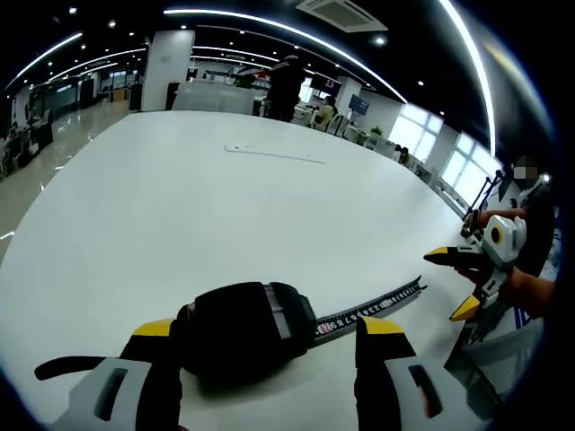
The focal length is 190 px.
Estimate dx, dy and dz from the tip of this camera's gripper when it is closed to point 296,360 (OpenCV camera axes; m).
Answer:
(0.013, 0.058, 0.021)

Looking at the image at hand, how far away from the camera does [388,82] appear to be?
386.4cm

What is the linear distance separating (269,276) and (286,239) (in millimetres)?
64

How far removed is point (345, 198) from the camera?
38.1 cm

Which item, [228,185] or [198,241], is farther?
[228,185]

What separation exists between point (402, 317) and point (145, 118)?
0.98 metres

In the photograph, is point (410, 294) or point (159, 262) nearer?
point (159, 262)

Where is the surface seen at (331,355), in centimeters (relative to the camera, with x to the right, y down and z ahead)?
(5.1, 12.1, 14.5)

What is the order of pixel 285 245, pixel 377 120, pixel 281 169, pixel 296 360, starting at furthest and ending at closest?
pixel 377 120 > pixel 281 169 > pixel 285 245 > pixel 296 360

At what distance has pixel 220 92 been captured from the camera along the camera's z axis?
86.4 cm

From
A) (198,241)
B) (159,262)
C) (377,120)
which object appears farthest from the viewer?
(377,120)

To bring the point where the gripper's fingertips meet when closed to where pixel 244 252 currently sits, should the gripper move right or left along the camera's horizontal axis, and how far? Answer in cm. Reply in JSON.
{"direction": "left", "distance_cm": 4.1}

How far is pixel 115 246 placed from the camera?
0.529ft

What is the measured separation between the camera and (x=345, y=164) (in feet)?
1.89

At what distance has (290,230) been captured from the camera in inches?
10.28

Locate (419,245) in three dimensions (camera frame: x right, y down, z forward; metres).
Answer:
(0.316, 0.041, 0.336)

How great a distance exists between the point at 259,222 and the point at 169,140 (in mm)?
364

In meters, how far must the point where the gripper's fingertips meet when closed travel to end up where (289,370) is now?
0.07

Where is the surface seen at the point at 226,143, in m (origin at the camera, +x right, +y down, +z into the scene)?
(-0.132, -0.220, 0.450)

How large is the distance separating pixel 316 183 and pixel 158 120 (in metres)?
0.63

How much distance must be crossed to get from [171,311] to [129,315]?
0.04 meters

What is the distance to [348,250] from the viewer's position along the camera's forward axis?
10.26 inches

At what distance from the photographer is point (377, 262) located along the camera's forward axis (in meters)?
0.26

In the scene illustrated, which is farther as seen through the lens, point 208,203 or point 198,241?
point 208,203

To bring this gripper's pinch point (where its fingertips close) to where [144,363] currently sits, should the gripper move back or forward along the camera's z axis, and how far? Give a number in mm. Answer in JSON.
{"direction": "back", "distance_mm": 68}

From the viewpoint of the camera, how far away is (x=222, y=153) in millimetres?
397

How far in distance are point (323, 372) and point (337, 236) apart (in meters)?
0.19
